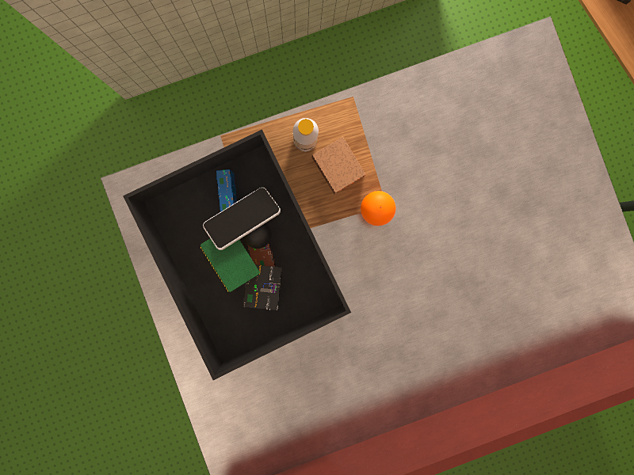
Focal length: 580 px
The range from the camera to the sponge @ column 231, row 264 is 4 ft.
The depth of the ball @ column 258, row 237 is 4 ft.
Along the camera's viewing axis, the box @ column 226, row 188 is 4 ft out.
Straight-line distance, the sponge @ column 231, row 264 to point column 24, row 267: 3 ft.
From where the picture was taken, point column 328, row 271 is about 4 ft away.
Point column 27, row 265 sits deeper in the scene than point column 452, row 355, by 2 ft.
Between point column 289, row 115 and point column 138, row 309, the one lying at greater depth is point column 138, row 309.
